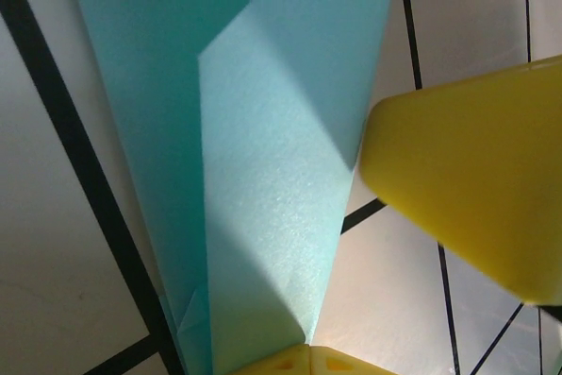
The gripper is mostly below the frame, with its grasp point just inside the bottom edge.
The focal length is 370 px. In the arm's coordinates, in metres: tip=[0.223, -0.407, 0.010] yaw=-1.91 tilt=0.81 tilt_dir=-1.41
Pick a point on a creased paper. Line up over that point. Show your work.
Creased paper: at (264, 189)
Where the gripper would land: (297, 360)
Error right in the picture ≈ -0.026 m
Error up in the picture ≈ 0.044 m
Picture right, in the arm's axes = (cos(yaw), sin(yaw)) = (cos(-1.91), sin(-1.91)) = (-0.333, -0.943)
Picture up, in the arm's axes = (-sin(yaw), cos(yaw)) = (0.943, -0.333)
Move = error right × picture right + error up × picture up = -0.026 × (-0.333, -0.943) + 0.044 × (0.943, -0.333) = (0.050, 0.010) m
New position = tip + move = (0.223, -0.407) + (0.050, 0.010) = (0.273, -0.397) m
Length of the move = √(0.050² + 0.010²) = 0.051 m
Already lined up (within 0.02 m)? 0.051 ≥ 0.02, so no
